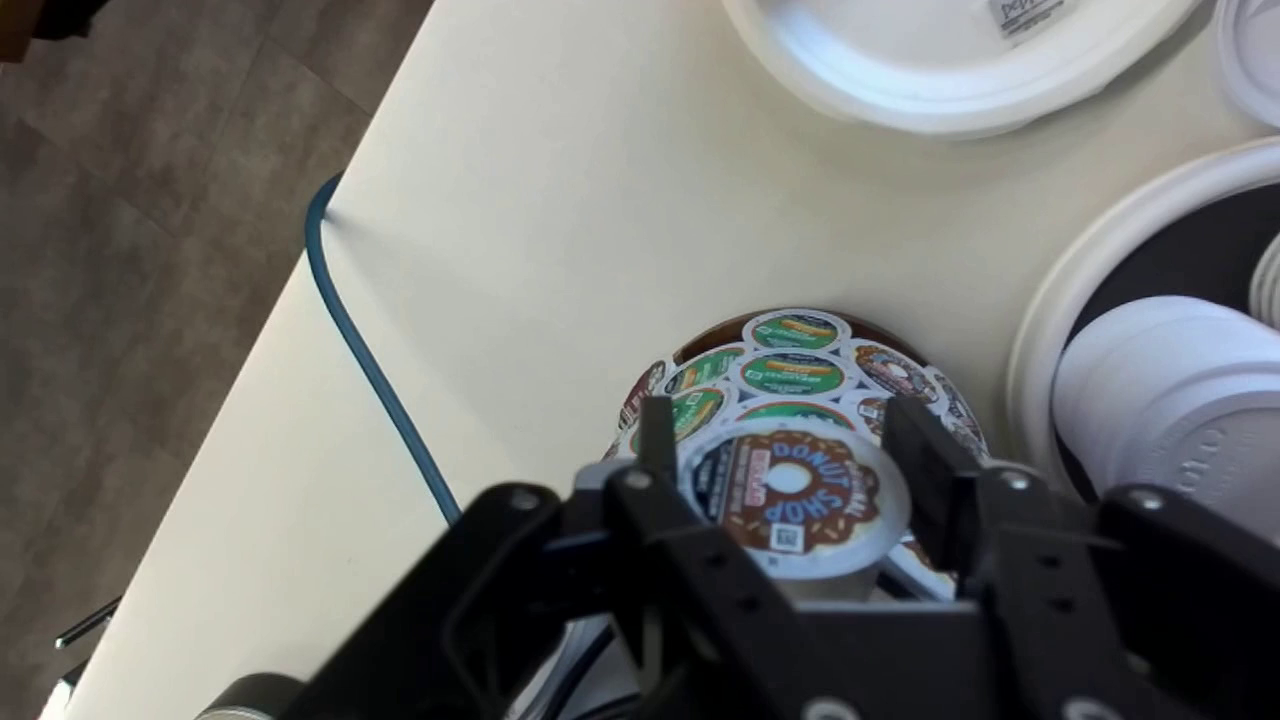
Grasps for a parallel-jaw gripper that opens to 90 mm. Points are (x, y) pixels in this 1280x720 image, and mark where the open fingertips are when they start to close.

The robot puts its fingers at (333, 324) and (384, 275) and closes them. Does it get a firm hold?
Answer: Yes

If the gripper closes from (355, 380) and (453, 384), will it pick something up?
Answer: Yes

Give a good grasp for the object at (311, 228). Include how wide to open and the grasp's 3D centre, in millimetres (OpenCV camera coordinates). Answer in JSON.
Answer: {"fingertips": [[353, 363], [422, 320]], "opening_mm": 56, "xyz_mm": [-149, -11, 427]}

